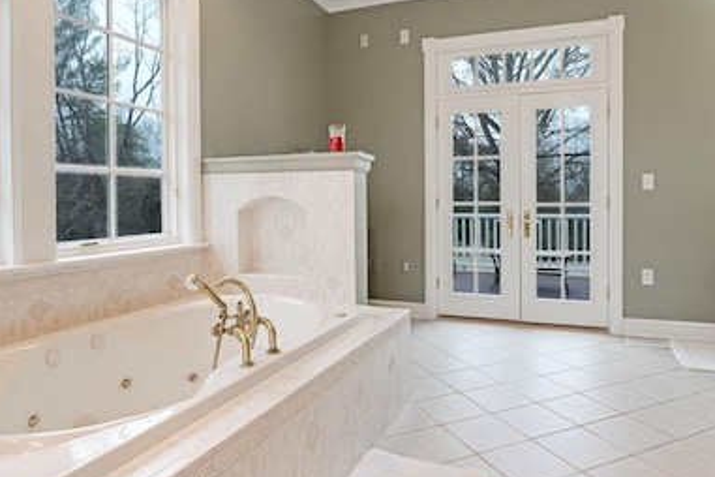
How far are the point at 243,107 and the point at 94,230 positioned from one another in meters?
1.31

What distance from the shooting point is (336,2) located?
4.48 meters

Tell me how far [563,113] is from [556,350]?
1803 millimetres

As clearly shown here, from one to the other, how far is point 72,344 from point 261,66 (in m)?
2.31

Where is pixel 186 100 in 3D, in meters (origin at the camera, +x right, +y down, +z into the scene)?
(-0.98, -0.81, 2.96)

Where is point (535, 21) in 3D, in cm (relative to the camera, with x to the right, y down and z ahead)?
(142, -172, 384)

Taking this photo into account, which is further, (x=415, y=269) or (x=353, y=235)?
(x=415, y=269)

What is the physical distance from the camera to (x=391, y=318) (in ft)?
7.98

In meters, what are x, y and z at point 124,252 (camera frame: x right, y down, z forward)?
(-1.13, 0.06, 2.58)

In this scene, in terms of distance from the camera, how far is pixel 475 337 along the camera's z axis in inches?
149

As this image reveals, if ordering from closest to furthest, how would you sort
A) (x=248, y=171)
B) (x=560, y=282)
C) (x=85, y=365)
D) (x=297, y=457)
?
(x=297, y=457) < (x=85, y=365) < (x=248, y=171) < (x=560, y=282)

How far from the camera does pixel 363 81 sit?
14.7ft

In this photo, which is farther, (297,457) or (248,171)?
(248,171)

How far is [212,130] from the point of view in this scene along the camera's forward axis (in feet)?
10.4

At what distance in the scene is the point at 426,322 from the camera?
4.30 metres

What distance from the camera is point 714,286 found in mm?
3495

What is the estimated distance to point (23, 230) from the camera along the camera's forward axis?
215 centimetres

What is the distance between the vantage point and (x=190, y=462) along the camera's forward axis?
1.17 meters

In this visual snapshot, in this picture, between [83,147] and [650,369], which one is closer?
[83,147]

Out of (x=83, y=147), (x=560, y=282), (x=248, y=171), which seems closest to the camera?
(x=83, y=147)

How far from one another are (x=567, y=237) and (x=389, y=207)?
151cm

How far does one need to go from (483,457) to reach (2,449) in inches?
63.8

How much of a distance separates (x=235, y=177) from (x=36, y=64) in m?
1.12
